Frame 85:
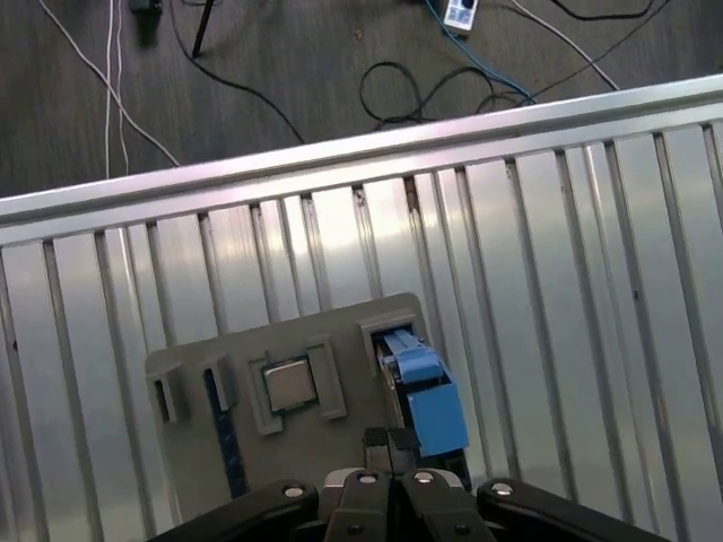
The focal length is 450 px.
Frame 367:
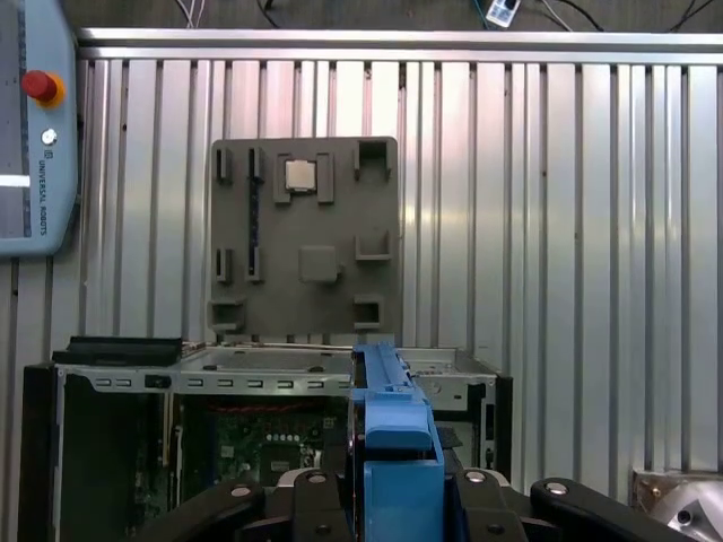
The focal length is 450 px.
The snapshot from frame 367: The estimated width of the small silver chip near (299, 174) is 0.032 meters.
